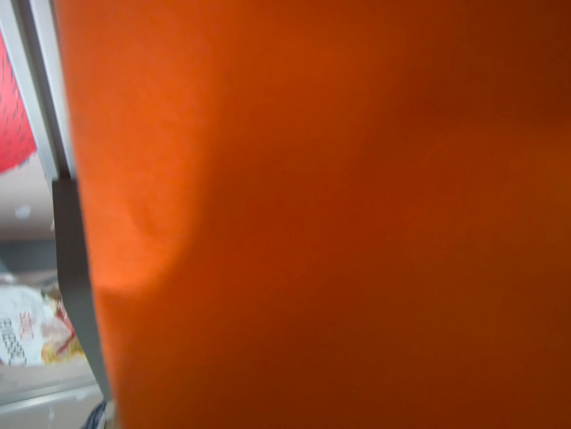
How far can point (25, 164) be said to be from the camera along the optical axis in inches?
9.45

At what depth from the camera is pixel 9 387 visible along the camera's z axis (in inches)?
21.43

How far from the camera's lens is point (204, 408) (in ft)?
0.22

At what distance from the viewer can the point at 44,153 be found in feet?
0.69

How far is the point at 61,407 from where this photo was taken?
0.60 meters

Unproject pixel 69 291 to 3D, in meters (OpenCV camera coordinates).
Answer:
(-0.173, 0.058, 0.181)

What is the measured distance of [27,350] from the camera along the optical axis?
0.29 meters

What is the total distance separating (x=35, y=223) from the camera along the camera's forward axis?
0.28 meters

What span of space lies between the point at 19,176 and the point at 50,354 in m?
0.22

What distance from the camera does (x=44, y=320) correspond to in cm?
28.2

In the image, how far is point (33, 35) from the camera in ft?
0.54

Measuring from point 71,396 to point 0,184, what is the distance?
2.184 feet

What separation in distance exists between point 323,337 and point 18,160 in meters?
0.34

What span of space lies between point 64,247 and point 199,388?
0.669ft

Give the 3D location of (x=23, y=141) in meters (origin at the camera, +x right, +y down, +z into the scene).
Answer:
(-0.262, -0.068, 0.223)

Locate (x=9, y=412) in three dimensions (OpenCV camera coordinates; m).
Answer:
(-0.682, 0.455, 0.553)
